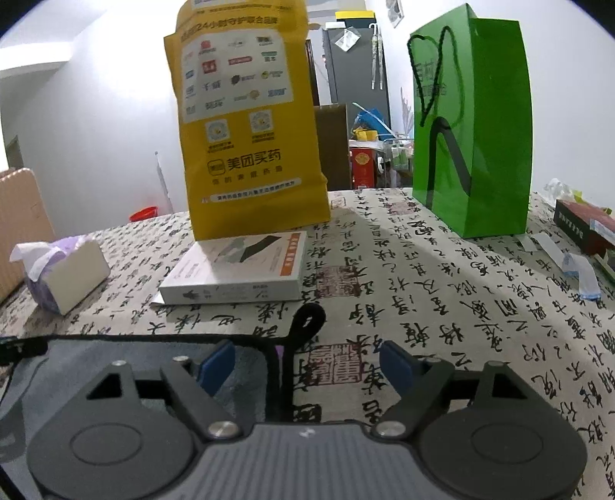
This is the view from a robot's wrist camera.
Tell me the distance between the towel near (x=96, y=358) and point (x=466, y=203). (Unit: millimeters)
387 mm
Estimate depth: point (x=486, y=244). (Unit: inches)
10.8 in
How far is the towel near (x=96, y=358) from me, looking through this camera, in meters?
0.179 m
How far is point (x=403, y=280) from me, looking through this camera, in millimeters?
240 mm
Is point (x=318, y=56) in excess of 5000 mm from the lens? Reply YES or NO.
NO
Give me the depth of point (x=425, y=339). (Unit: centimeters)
18.0 cm
